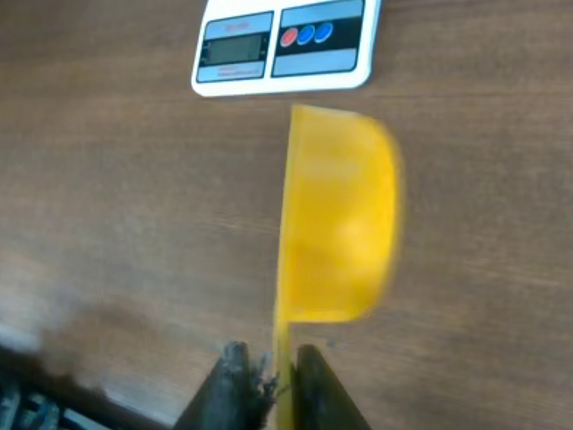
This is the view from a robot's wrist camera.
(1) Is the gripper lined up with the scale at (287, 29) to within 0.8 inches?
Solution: nope
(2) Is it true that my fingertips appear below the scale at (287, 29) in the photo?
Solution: Yep.
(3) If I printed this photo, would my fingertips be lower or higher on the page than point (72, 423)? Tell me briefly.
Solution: In the photo, the fingertips appear higher than point (72, 423).
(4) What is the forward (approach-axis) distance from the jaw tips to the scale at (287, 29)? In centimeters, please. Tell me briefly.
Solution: The approach-axis offset between the TCP and the scale at (287, 29) is 30.0 centimeters.
